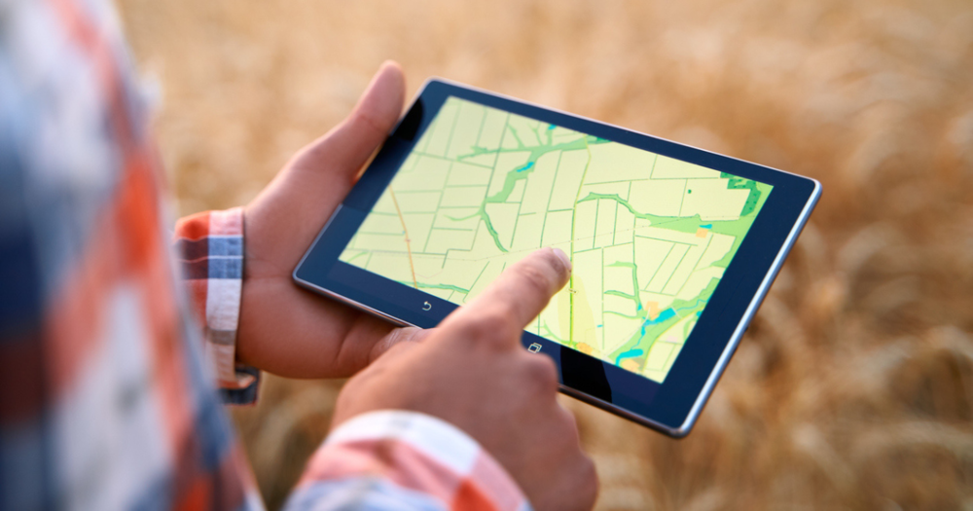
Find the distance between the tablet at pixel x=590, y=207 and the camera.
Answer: I'd estimate 0.371 metres.
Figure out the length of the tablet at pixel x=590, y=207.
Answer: I'd put the tablet at pixel x=590, y=207 at 0.230 metres.
